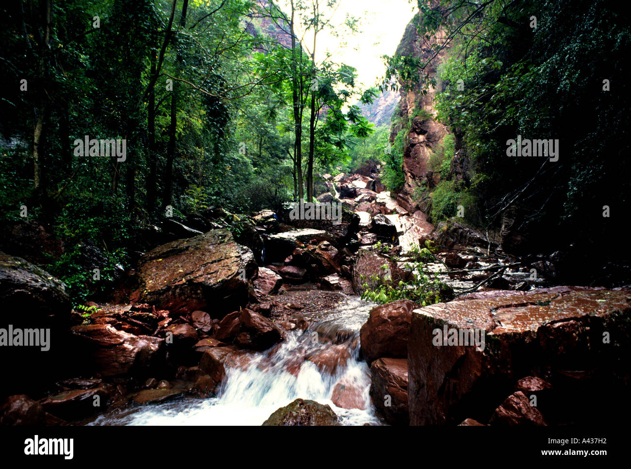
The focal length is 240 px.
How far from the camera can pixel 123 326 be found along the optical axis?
434 centimetres

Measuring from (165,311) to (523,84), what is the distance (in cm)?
998

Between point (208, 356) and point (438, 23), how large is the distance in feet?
33.6

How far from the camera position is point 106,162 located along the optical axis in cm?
635

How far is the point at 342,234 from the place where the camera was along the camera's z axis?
12852 millimetres

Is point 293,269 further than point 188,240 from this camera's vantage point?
Yes

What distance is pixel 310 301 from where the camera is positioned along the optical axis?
7.39m

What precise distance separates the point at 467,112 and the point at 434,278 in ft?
21.0

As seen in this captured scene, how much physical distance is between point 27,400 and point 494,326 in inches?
193

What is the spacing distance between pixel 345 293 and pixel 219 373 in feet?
15.8

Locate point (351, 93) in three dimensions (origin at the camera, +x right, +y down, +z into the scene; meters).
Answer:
(1.86, -7.33, 12.68)

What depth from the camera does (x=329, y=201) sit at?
26578 millimetres

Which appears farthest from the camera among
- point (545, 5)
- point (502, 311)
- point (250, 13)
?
point (250, 13)

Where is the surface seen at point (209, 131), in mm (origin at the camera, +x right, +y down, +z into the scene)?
(-4664, -4536, 10695)

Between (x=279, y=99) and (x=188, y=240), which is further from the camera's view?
(x=279, y=99)

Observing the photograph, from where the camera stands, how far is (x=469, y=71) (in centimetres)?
923

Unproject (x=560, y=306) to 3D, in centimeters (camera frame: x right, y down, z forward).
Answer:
(217, 63, 215)

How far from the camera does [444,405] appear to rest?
2.07 meters

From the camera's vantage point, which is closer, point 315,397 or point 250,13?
point 315,397

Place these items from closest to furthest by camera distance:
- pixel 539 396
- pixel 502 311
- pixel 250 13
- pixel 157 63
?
pixel 539 396
pixel 502 311
pixel 157 63
pixel 250 13

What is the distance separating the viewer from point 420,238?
13.1m

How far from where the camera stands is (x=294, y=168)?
17703 mm

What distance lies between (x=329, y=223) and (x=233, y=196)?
6085 mm
